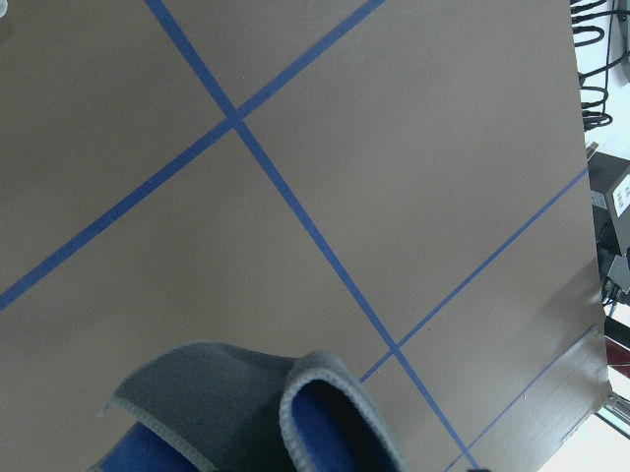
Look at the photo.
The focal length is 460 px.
How far does the camera sit from pixel (x=478, y=328) in cm? Roughly is fine. Just the number. -> 72
From where this photo was taken, how far away is pixel (x=511, y=437) in cm? Roughly is fine. Just the number. -> 97
Compare the depth of pixel (x=399, y=269) and pixel (x=178, y=86). Which is farther? -> pixel (x=399, y=269)
In this picture, how far from the camera is pixel (x=169, y=163) in cm? Roughly is fine. Just the number. -> 37
Which is closer: pixel (x=169, y=280), pixel (x=478, y=98)? -> pixel (x=169, y=280)
